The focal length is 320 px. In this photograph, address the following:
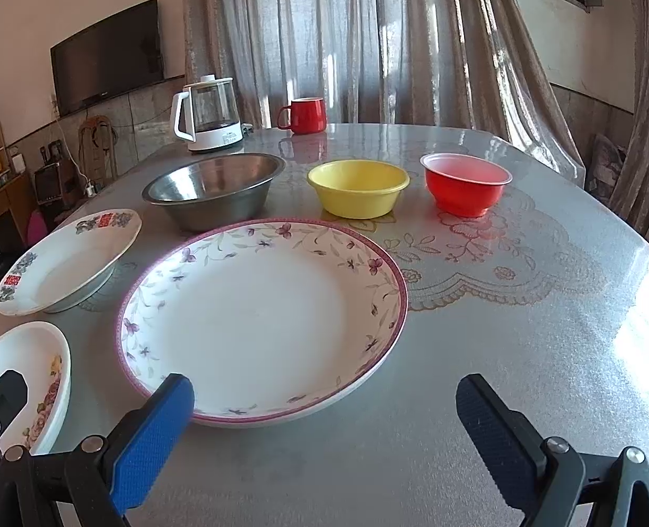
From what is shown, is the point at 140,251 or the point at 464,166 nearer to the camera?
the point at 140,251

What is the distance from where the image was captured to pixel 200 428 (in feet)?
0.510

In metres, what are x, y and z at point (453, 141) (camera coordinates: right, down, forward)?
(0.304, -0.291, 0.684)

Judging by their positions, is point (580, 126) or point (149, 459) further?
point (580, 126)

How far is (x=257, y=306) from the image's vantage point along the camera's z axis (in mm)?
235

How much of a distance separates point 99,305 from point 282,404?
0.697 feet

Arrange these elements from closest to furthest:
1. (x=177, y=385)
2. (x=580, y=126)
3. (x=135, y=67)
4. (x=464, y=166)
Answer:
(x=177, y=385) < (x=464, y=166) < (x=135, y=67) < (x=580, y=126)

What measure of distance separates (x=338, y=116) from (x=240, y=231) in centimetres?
170.7

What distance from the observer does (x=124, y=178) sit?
599 millimetres

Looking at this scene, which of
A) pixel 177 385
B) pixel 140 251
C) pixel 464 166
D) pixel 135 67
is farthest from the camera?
pixel 135 67

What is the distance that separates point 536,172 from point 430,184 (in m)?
0.351

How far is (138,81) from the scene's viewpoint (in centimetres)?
161.9

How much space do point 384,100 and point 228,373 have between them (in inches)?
73.20

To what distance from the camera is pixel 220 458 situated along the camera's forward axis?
14.0 cm

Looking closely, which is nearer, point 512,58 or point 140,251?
point 140,251

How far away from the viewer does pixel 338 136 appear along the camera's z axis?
27.70 inches

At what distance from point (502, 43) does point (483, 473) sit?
6.651 ft

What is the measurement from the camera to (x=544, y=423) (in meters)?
0.140

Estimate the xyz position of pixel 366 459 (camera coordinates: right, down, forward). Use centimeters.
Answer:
(2.1, 9.8, 14.0)

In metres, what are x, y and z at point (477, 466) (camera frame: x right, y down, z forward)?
(0.079, 0.103, 0.128)

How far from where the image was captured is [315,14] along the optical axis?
1415mm

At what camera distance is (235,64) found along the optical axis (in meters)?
1.616

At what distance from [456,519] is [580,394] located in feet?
0.398
